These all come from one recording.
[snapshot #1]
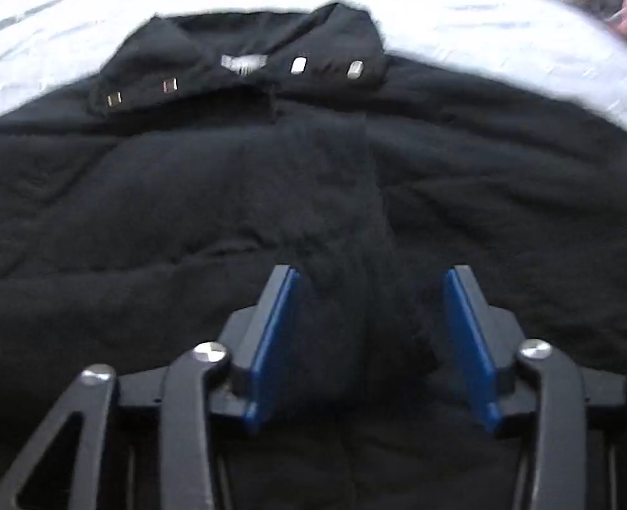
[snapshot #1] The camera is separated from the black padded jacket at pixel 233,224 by 21.6 centimeters.
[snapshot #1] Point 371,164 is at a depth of 22.7 centimeters.
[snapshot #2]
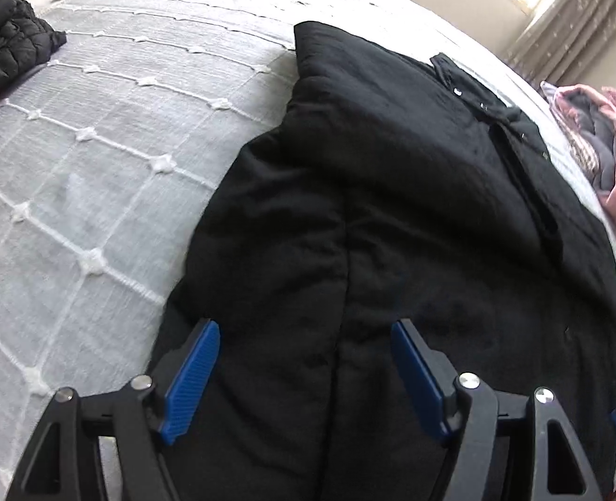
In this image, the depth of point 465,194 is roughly 17.4 centimeters.
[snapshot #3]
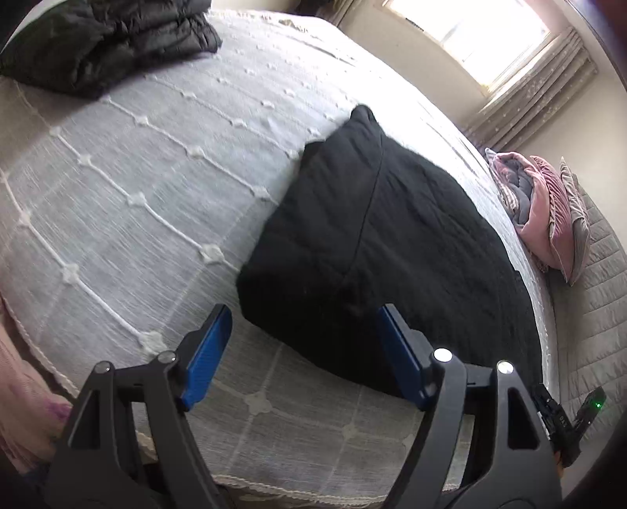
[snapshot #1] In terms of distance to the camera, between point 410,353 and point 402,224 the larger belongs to point 402,224.
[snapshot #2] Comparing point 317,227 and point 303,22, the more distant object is point 303,22.
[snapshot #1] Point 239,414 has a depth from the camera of 7.3 centimeters.
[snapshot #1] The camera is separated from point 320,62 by 29.7 centimeters.
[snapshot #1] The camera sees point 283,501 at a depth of 14.5 centimeters.
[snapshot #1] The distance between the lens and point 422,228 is 22.1 centimeters.
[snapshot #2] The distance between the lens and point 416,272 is 15.9 centimeters.
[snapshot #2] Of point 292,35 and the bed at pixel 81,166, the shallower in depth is the bed at pixel 81,166.
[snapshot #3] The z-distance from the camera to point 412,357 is 7.4 centimeters.
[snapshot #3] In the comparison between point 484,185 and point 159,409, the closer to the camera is point 159,409.
